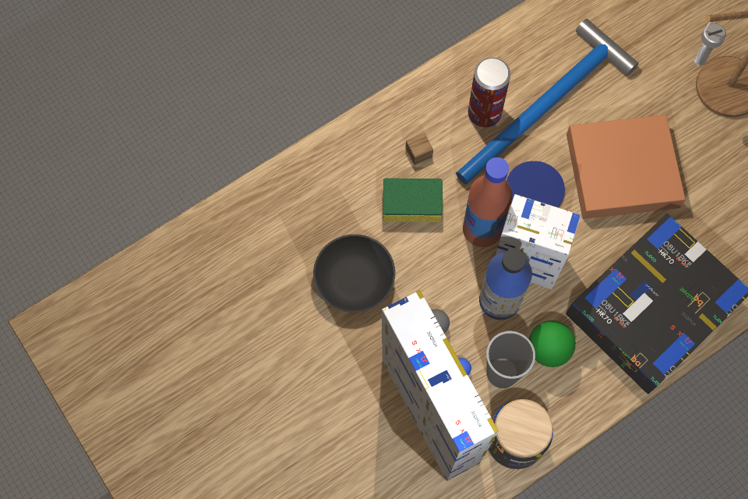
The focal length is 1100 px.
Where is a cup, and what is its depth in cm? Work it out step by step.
Position in the image: (509, 359)
Edges: (510, 331), (510, 386)
Apparent span = 386 - 331 = 55 px
Real span ≈ 7.5 cm
Depth = focal length * real span / apparent span = 1100 * 7.5 / 55 = 150.0 cm
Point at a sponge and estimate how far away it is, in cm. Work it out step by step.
Position in the image: (413, 199)
Edges: (383, 200), (442, 200)
Apparent span = 442 - 383 = 59 px
Real span ≈ 8.7 cm
Depth = focal length * real span / apparent span = 1100 * 8.7 / 59 = 162.2 cm
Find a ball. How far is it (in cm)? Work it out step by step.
Position in the image: (552, 343)
Edges: (546, 321), (560, 365)
Apparent span = sqrt((560 - 546)^2 + (365 - 321)^2) = 46 px
Real span ≈ 6.4 cm
Depth = focal length * real span / apparent span = 1100 * 6.4 / 46 = 153.0 cm
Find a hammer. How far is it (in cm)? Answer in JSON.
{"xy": [552, 95], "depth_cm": 170.2}
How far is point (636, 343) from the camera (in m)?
1.537
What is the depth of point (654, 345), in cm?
153.6
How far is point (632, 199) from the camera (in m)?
1.634
